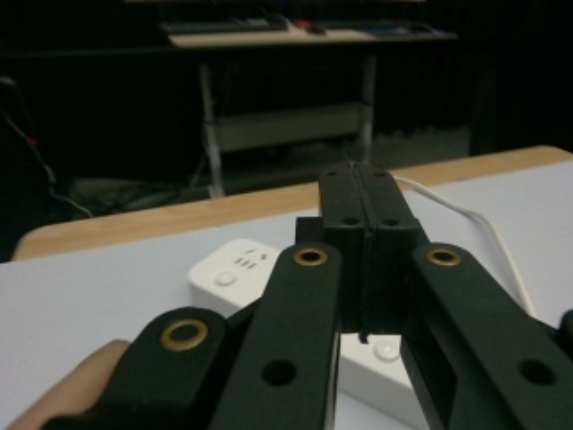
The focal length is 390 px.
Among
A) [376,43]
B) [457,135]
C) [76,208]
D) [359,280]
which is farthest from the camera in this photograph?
[457,135]

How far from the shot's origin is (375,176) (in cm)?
10.7

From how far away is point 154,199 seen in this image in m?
2.020

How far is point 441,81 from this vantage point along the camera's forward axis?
2.569 m

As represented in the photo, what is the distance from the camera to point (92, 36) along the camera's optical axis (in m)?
1.755

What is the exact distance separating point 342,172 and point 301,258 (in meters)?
0.044

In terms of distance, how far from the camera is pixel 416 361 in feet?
0.249

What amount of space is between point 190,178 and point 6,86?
0.829m

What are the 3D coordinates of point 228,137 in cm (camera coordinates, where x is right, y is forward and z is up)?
(-26.7, 184.3, 36.4)

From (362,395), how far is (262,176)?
6.313ft

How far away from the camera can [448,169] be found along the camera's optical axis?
0.556 metres

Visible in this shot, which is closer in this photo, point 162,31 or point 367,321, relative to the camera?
point 367,321

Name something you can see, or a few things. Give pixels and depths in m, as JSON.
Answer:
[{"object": "strip", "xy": [240, 269], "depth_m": 0.302}]

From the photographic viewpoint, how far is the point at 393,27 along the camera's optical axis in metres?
1.485

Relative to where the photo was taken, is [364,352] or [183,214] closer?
[364,352]

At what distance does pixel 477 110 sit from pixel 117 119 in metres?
1.733

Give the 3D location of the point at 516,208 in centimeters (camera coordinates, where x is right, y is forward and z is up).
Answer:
(26.6, 42.5, 0.7)

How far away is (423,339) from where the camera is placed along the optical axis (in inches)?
2.93
